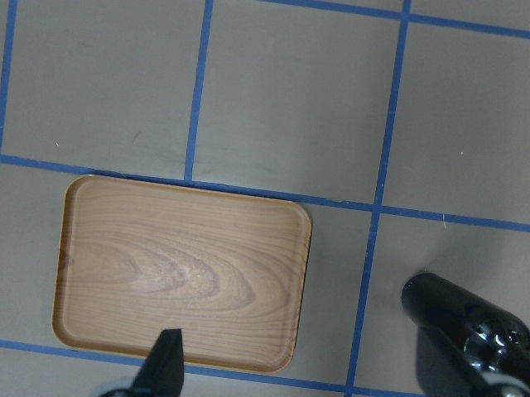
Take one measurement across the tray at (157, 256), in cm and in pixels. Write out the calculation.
Actual span ≈ 31.0 cm
Opposite edges: (59, 258), (301, 290)
Apparent span = sqrt((301 - 59)^2 + (290 - 258)^2) = 244 px
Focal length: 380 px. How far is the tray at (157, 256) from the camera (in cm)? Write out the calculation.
Depth = focal length * actual span / apparent span = 380 * 31.0 / 244 = 48.3 cm
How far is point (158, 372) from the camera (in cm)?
11.8
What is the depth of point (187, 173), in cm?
48.4
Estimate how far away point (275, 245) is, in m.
0.487
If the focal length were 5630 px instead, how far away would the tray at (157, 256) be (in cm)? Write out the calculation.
Depth = focal length * actual span / apparent span = 5630 * 31.0 / 244 = 715.3 cm
